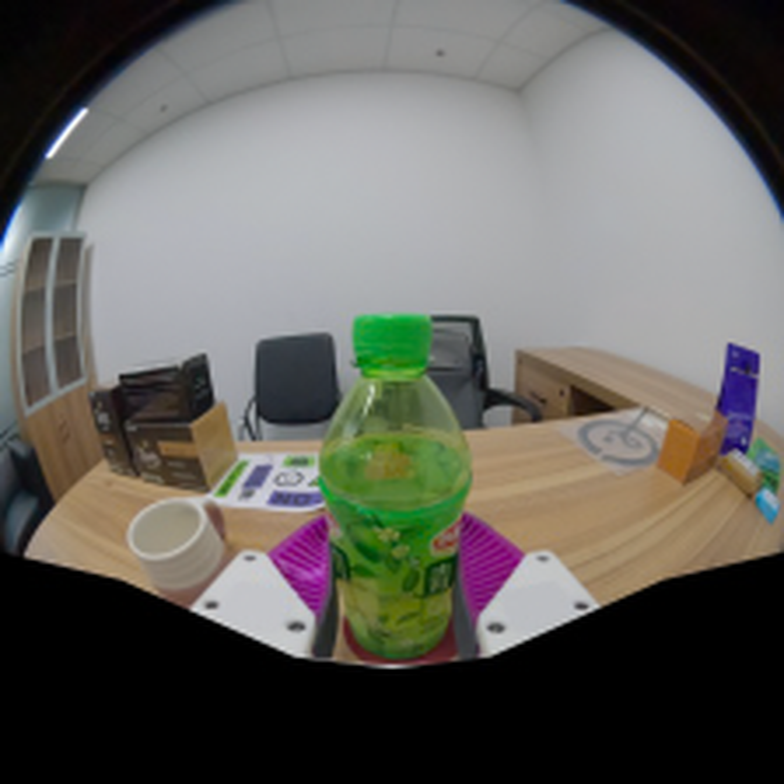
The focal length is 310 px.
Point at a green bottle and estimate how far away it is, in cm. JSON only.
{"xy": [397, 460], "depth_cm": 8.8}
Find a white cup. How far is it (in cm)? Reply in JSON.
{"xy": [166, 533], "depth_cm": 17.6}
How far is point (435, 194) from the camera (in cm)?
134.7
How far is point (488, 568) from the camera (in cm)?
8.7
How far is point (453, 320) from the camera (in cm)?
121.1
